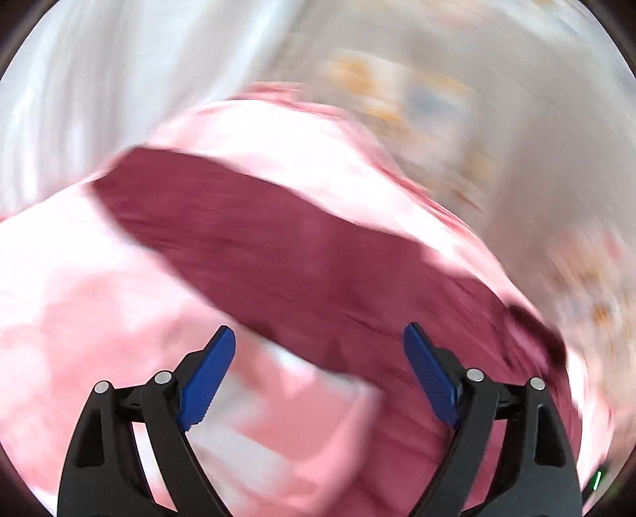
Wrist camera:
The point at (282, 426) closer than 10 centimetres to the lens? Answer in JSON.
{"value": false}
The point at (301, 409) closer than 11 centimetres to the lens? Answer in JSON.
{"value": false}
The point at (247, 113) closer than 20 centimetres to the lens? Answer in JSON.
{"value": false}
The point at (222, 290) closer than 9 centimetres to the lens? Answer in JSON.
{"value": false}
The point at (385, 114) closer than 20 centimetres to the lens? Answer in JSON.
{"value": false}
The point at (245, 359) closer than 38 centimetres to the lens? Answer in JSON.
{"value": true}
